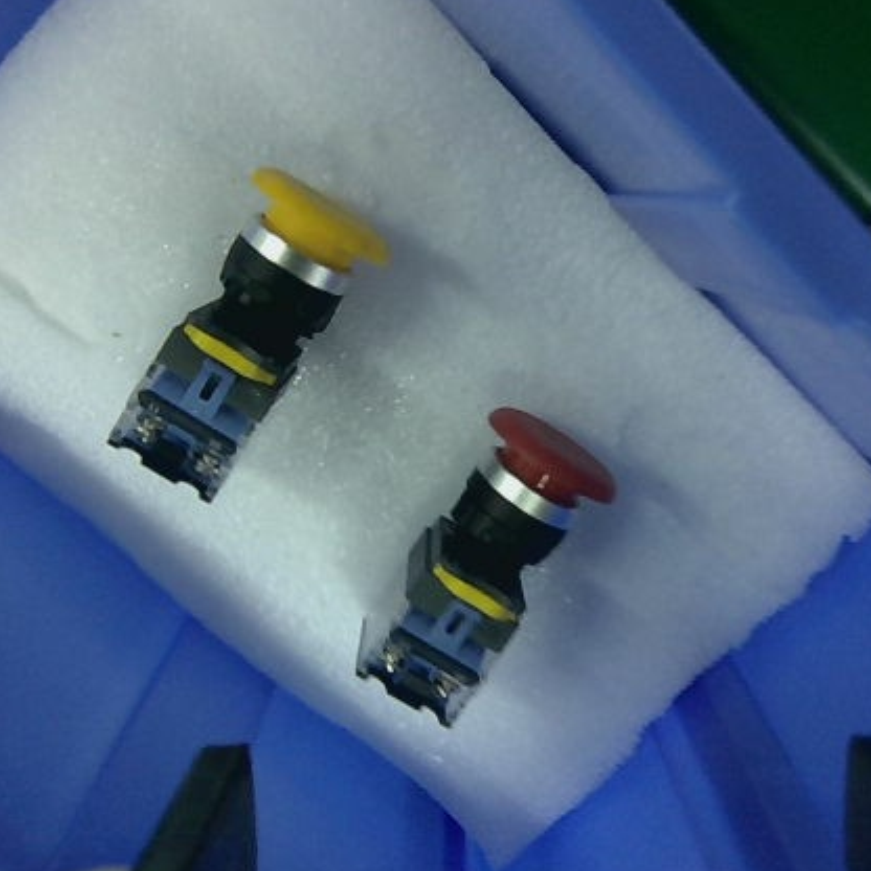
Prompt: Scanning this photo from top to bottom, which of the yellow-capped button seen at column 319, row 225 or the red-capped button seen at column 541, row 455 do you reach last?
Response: the red-capped button

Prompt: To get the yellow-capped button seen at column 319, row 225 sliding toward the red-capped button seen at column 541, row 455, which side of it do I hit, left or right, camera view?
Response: left

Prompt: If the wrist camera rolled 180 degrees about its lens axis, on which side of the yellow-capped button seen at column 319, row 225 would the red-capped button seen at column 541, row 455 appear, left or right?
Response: left

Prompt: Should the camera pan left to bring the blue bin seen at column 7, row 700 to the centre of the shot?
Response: yes

